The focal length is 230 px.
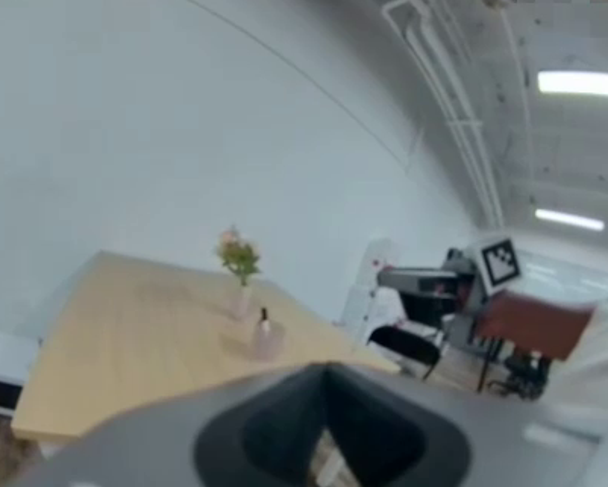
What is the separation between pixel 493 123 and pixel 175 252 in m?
4.14

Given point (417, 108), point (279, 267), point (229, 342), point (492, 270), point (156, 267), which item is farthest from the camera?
point (417, 108)

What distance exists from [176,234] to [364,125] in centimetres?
158.3

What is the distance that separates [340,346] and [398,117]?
6.958 ft

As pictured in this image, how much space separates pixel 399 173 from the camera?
2.13 metres

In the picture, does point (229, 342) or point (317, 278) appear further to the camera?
point (317, 278)

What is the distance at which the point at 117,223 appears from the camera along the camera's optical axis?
92.0 cm

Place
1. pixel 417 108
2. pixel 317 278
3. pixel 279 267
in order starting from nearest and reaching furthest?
pixel 279 267 < pixel 317 278 < pixel 417 108

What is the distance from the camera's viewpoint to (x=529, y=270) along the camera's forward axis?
3469 mm

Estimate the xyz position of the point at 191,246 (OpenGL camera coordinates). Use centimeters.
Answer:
(-59.8, -1.4, -116.3)

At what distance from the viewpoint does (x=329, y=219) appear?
1.71m

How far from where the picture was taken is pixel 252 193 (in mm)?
1304

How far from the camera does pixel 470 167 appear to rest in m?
2.51

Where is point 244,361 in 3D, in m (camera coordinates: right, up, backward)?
(-0.154, -0.299, -0.536)

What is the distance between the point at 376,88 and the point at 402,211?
1.25m

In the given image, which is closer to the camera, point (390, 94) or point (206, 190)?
point (206, 190)

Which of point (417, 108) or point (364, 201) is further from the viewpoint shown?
point (417, 108)

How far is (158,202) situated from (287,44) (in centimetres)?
120.8

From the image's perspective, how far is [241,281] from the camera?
0.77 meters

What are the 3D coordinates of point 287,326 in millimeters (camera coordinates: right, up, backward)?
(-66, -320, -846)

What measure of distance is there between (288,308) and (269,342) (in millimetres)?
500

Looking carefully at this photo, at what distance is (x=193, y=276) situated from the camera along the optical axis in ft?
3.44

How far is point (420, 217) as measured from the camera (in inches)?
101.83
